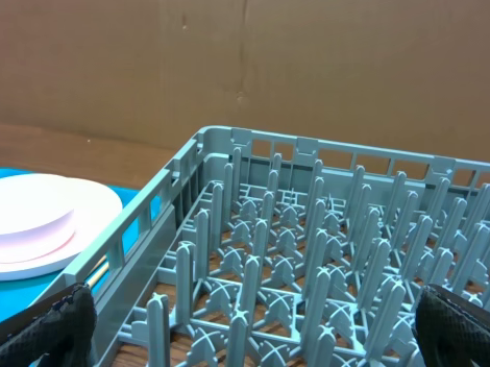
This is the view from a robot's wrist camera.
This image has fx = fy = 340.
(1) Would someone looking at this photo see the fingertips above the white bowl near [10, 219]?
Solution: No.
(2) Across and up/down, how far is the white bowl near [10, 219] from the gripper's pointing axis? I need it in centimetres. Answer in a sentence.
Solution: The in-plane displacement from the gripper axis to the white bowl near [10, 219] amounts to 23.5 centimeters left and 9.9 centimeters down.
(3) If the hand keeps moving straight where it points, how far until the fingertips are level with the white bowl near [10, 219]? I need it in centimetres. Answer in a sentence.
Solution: Along the gripper's pointing direction, the white bowl near [10, 219] lies ahead of the fingertips by 20.3 centimeters.
